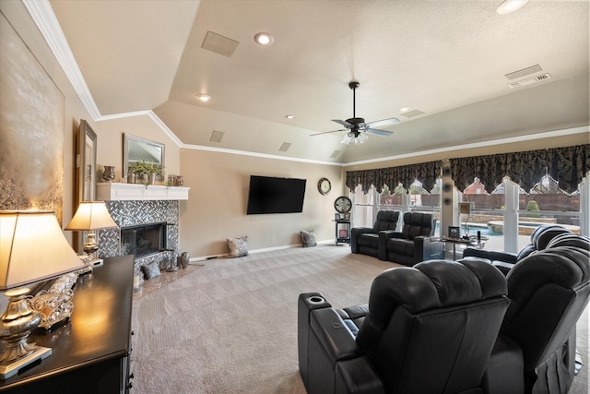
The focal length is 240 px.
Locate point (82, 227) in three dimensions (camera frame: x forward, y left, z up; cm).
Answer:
(199, 174, -25)

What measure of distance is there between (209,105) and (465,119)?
481cm

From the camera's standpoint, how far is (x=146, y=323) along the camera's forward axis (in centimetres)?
281

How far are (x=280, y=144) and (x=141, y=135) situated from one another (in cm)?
311

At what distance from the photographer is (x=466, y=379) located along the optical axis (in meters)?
1.22

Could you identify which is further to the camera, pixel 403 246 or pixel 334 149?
pixel 334 149

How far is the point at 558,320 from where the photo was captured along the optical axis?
130cm

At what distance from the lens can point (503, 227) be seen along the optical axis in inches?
192

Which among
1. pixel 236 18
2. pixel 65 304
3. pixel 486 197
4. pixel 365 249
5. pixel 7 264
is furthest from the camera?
pixel 365 249

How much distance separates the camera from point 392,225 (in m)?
6.36

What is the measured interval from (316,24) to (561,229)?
11.3ft

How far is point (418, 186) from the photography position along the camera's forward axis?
6422 millimetres

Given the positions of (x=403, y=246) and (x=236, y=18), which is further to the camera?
(x=403, y=246)

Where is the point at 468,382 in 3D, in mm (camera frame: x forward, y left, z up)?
(1239, -888, -946)

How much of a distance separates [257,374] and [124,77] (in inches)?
126

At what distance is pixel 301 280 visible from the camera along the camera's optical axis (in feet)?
13.9

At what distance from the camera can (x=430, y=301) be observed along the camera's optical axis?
990 millimetres

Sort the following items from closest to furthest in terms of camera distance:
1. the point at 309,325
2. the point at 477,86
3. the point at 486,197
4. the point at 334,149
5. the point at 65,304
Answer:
the point at 65,304 → the point at 309,325 → the point at 477,86 → the point at 486,197 → the point at 334,149

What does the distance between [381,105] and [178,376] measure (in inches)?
179

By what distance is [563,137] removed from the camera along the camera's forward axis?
405 cm

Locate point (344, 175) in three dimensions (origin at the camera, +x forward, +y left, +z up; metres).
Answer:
(8.20, -1.67, 0.72)

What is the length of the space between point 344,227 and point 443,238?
3221 mm

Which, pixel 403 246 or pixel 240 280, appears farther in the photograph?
pixel 403 246
